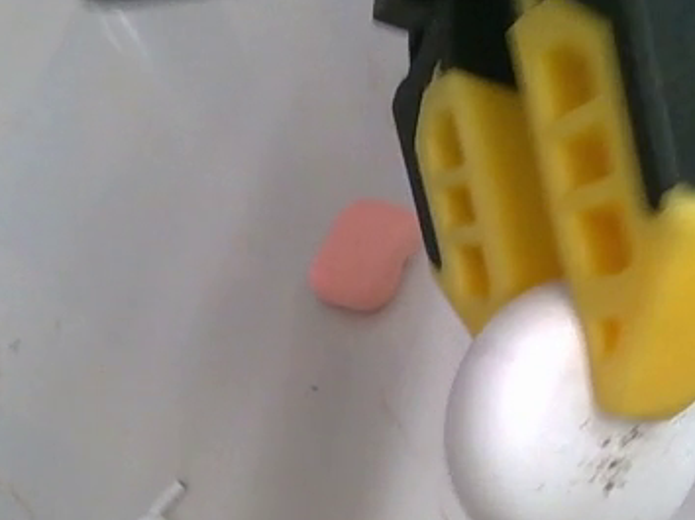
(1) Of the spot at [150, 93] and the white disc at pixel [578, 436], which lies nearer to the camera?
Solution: The white disc at pixel [578, 436].
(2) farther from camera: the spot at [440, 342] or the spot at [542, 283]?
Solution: The spot at [440, 342].
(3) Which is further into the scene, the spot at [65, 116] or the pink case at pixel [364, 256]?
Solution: The spot at [65, 116].
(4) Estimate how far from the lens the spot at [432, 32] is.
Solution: 14.6 cm.
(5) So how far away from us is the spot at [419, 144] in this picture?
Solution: 15.2 cm.
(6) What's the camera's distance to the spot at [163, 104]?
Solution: 51.4 cm.
